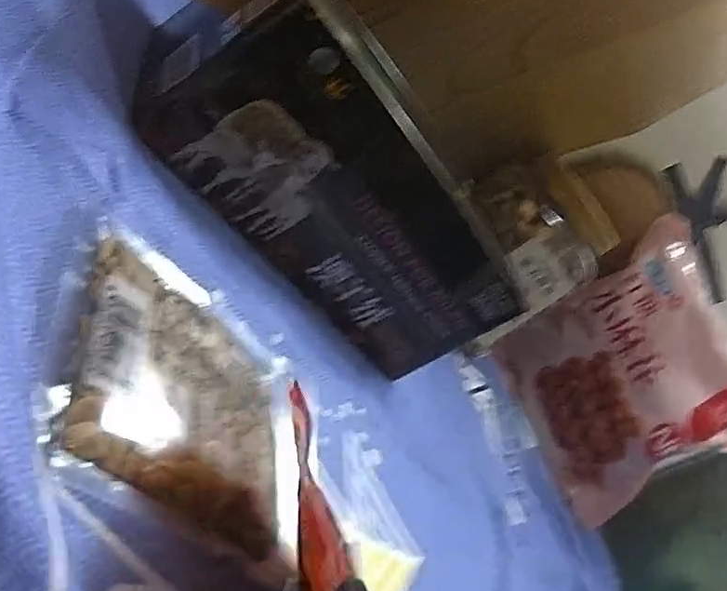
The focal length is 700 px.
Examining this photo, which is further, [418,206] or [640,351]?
[640,351]

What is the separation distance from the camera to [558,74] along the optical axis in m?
0.47

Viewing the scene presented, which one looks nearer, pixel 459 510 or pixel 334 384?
pixel 334 384

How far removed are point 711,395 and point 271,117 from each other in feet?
1.62

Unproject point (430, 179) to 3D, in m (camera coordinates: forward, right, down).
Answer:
(0.277, 0.027, -0.047)

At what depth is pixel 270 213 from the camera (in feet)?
0.90

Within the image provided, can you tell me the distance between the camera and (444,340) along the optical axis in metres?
0.34

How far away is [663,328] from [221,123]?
0.45 m

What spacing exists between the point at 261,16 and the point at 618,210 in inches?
16.80

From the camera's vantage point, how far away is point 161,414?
16.2 centimetres

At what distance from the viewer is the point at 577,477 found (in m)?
0.58

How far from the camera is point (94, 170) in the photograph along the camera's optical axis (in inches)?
7.77

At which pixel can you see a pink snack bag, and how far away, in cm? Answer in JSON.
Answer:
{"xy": [624, 365], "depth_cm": 56.4}

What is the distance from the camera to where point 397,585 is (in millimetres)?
244

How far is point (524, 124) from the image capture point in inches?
19.90

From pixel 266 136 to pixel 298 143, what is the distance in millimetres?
13

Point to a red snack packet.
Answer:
[317, 532]

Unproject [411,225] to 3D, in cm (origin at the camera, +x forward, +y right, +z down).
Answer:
(29.1, 2.0, -3.0)

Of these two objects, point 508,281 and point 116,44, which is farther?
point 508,281
